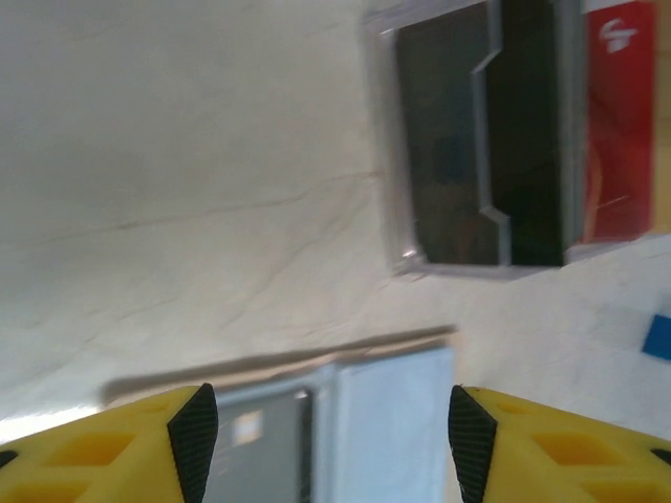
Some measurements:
I'd like to know the distance between the holder located at x=347, y=420 and the spot at pixel x=100, y=20.
16.9 centimeters
Give me the depth of the spot at pixel x=100, y=20.
11.7 centimeters
Depth to the spot at pixel x=341, y=115, please.
15.9 centimeters
How far into the scene is the holder located at x=347, y=420, counting from the camera?
17.7 centimeters
distance the spot at pixel x=134, y=332 and the spot at pixel x=341, y=115
10.8 centimeters
